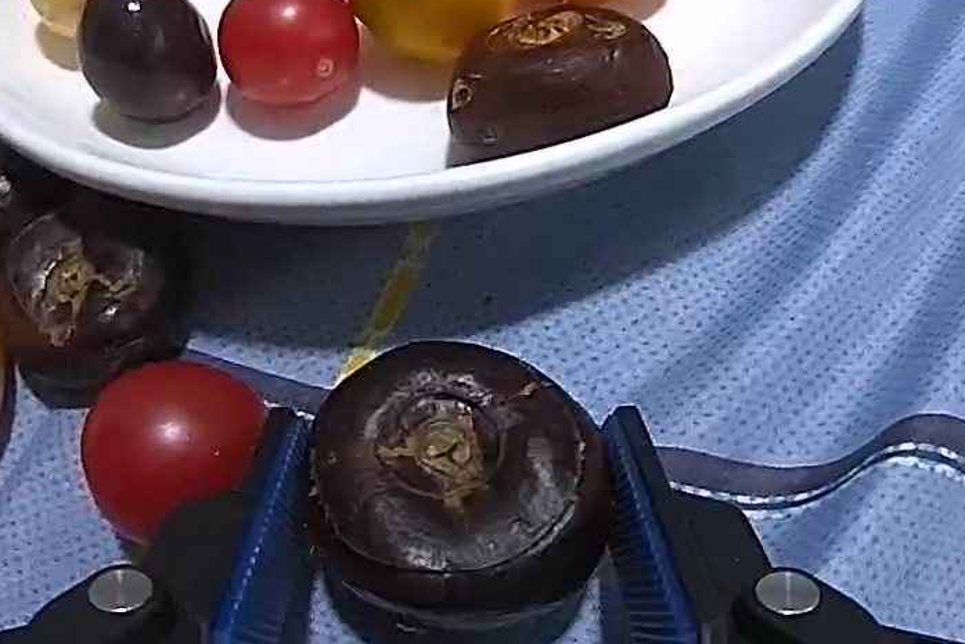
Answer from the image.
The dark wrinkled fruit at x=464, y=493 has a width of 4 cm.
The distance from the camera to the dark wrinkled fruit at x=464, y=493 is 11 cm.
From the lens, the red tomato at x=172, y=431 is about 12 cm away.
